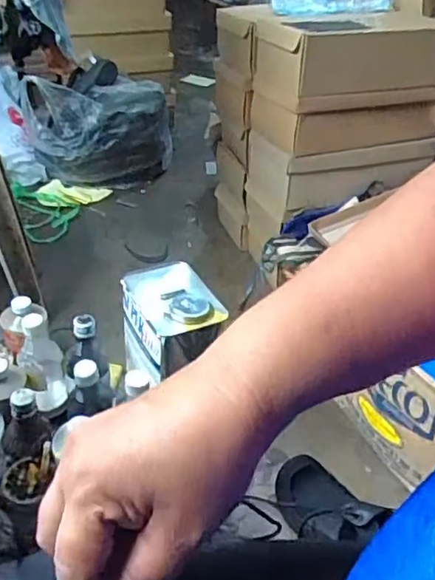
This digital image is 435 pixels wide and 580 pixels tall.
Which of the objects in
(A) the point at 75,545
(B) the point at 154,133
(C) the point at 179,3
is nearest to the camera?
(A) the point at 75,545

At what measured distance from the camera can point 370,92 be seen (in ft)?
3.410

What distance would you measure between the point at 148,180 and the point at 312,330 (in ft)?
4.582

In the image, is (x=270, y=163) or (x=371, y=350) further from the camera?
(x=270, y=163)

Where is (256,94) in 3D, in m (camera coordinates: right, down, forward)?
(0.073, -0.365, 1.098)

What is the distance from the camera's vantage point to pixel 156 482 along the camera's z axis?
9.49 inches

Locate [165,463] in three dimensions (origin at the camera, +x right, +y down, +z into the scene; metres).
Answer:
(-0.022, 0.071, 0.243)

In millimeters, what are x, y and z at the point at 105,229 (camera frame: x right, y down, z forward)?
(-272, -147, 1414)

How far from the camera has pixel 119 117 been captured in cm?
150.5

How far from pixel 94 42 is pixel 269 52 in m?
0.842

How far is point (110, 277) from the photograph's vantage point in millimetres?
1277

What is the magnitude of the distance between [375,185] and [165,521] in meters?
1.001

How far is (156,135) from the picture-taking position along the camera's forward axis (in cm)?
162.3

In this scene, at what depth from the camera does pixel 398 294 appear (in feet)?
0.901

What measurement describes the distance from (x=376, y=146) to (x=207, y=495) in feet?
3.159

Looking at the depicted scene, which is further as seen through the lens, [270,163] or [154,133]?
[154,133]

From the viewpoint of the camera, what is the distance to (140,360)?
0.836 metres

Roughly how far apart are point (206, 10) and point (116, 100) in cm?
140.3

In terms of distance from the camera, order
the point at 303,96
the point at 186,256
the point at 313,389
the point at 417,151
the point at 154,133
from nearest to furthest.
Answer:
1. the point at 313,389
2. the point at 303,96
3. the point at 417,151
4. the point at 186,256
5. the point at 154,133

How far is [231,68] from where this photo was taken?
46.80 inches

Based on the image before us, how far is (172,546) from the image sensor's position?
244 mm

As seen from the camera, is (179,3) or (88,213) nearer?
(88,213)

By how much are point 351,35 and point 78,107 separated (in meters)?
0.751
